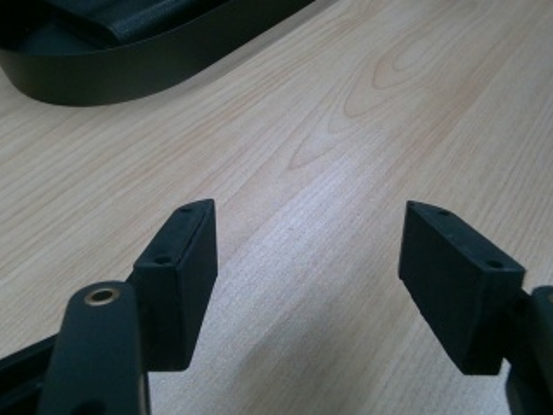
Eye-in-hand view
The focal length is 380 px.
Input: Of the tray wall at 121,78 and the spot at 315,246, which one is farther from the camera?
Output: the tray wall at 121,78
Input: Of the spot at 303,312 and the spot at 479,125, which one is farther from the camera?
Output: the spot at 479,125
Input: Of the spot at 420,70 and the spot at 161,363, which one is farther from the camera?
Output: the spot at 420,70
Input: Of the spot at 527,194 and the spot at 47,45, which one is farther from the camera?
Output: the spot at 47,45
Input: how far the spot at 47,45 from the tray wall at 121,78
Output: 10.1 cm
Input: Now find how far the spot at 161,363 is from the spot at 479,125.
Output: 17.8 cm
